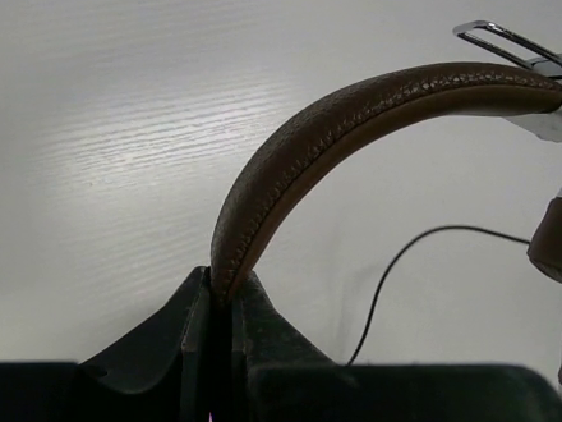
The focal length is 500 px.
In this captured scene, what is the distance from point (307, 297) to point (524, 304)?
19.5 cm

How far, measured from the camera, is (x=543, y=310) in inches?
16.42

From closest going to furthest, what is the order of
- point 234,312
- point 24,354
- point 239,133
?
1. point 234,312
2. point 24,354
3. point 239,133

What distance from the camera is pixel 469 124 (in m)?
0.416

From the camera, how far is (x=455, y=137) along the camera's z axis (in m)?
0.407

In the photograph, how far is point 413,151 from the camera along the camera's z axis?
1.270 feet

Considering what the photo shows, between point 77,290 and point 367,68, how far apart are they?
25.9 cm

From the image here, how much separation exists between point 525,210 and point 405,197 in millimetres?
121

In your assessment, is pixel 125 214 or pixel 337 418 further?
pixel 125 214

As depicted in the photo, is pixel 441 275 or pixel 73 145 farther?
pixel 441 275

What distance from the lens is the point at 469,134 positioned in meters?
0.414

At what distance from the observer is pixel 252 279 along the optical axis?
12.9 centimetres

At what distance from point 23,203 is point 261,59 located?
0.592 ft

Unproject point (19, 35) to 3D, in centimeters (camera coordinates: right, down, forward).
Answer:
(-15.1, -10.2, 28.0)

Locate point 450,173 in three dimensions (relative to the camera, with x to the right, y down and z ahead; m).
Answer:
(0.131, -0.029, 0.399)

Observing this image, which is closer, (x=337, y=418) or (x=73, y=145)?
(x=337, y=418)

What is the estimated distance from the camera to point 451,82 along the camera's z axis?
4.64 inches

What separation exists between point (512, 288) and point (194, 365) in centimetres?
38.2

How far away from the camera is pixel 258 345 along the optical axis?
0.086m

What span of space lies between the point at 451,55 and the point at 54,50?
12.01 inches

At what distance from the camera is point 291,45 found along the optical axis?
14.05 inches

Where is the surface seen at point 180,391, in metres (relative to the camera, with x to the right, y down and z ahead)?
(-0.014, 0.026, 0.069)

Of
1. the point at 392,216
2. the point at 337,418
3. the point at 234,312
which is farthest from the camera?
the point at 392,216
